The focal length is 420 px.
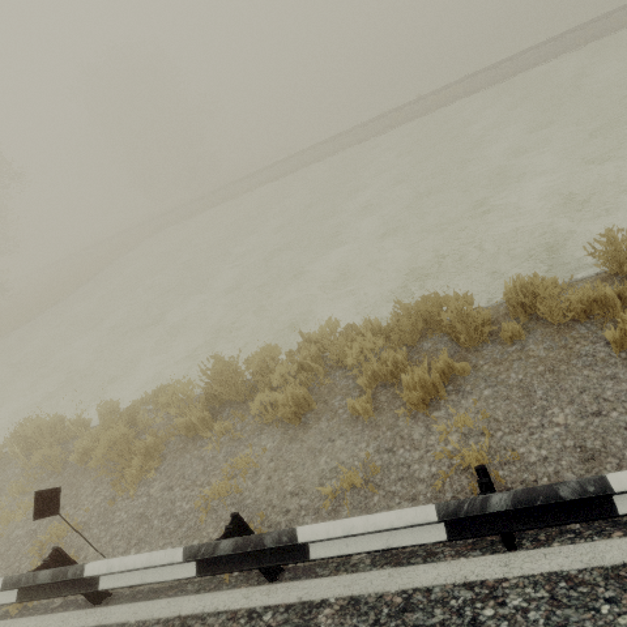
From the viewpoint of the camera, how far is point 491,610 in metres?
2.76

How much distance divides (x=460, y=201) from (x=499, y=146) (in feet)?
16.8

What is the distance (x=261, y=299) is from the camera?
39.1 feet

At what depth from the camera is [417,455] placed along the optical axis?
426cm

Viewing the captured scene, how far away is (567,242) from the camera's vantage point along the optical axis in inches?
281

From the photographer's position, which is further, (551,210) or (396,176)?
(396,176)

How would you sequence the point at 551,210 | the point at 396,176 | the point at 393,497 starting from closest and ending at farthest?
the point at 393,497 → the point at 551,210 → the point at 396,176

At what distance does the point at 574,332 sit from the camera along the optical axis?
15.0 feet

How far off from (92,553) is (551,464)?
17.1ft

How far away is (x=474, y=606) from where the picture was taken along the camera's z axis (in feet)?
9.28

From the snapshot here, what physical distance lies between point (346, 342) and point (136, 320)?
1208cm

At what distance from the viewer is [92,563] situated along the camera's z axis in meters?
3.76

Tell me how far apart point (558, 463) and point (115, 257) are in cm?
3468

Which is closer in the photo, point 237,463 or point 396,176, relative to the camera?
point 237,463

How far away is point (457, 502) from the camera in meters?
2.62

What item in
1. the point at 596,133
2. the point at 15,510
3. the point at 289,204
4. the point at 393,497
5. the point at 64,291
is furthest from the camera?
the point at 64,291

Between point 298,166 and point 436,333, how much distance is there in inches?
1126

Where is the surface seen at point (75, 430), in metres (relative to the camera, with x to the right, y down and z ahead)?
(-4.25, 2.06, 8.08)

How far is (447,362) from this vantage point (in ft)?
16.1

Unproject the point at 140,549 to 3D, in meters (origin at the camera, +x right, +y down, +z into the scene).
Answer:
(-1.90, 2.60, 5.05)

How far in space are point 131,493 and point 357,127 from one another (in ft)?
101

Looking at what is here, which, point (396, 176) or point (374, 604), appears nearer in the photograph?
point (374, 604)
